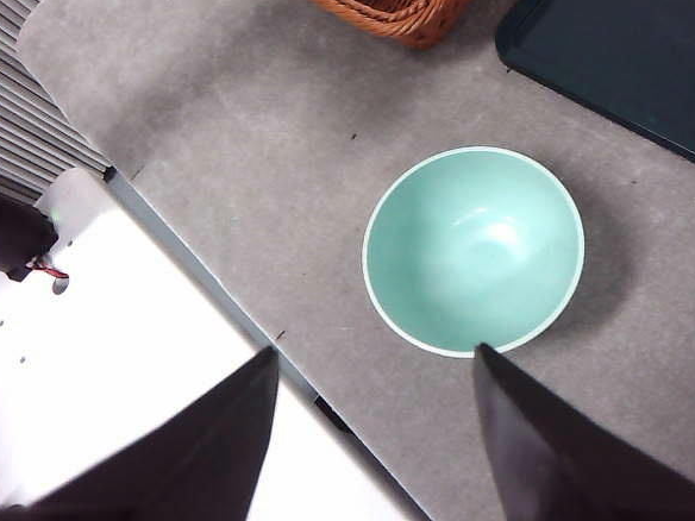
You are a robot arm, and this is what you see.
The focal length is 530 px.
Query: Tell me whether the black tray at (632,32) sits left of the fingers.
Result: no
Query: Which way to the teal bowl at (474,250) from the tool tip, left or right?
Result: Right, that's it.
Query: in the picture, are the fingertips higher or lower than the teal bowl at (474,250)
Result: The fingertips are lower in the picture.
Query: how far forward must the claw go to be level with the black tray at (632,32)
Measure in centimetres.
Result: About 27.2 cm, forward only.
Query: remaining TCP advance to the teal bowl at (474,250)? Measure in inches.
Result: 8.2 in more.
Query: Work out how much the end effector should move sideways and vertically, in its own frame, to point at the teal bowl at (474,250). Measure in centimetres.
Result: It's 6.3 cm to the right and 6.1 cm down.
